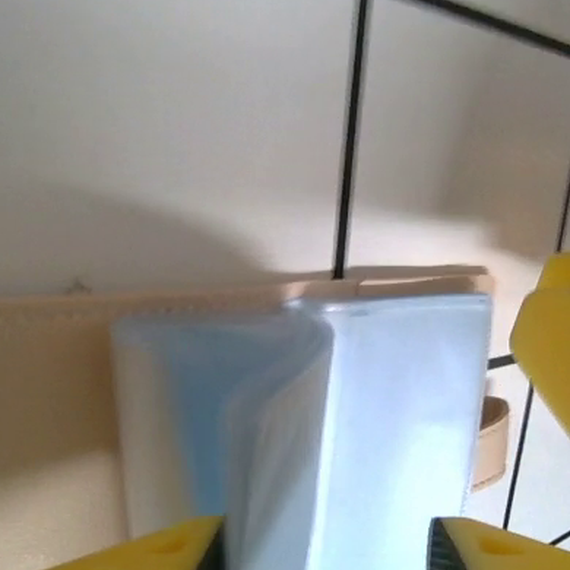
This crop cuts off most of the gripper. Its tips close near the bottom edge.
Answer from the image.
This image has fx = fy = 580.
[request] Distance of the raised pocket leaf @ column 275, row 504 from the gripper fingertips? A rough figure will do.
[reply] ~2 centimetres
